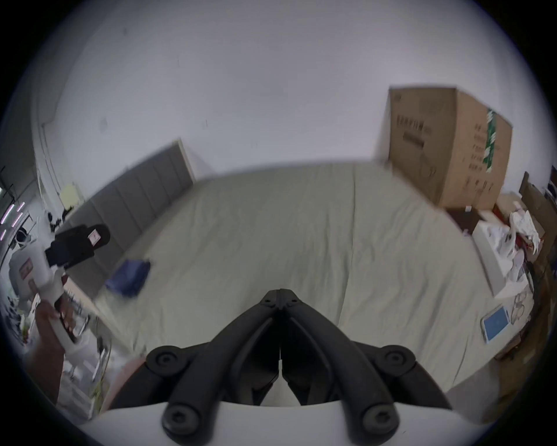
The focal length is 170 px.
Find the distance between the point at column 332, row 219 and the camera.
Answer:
54.7 centimeters.
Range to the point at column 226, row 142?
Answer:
106.2 centimeters.
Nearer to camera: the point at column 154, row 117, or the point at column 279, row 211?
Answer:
The point at column 279, row 211.
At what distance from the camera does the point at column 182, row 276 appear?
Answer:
46.3 centimeters.
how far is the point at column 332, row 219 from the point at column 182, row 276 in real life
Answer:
53.9 centimeters.
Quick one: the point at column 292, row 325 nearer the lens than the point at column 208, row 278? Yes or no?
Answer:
Yes.
